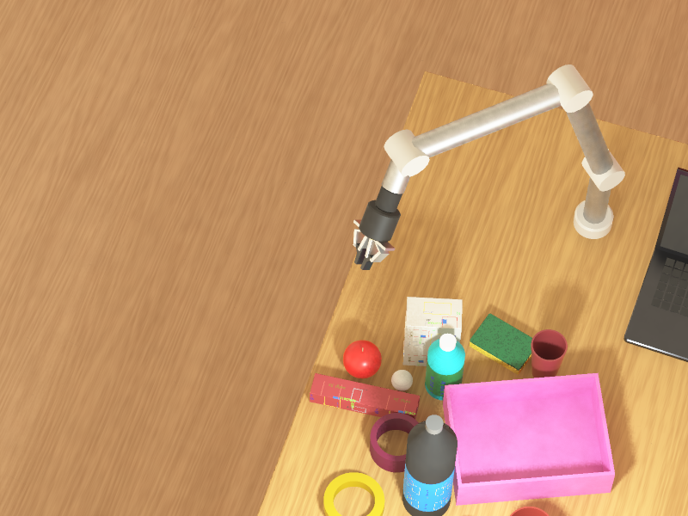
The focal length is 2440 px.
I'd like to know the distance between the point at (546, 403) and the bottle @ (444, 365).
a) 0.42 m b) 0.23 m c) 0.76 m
b

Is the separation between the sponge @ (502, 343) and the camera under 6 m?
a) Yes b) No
a

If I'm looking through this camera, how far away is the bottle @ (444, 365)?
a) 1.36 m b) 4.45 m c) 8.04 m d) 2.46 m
b

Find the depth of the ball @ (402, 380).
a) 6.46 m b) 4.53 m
b

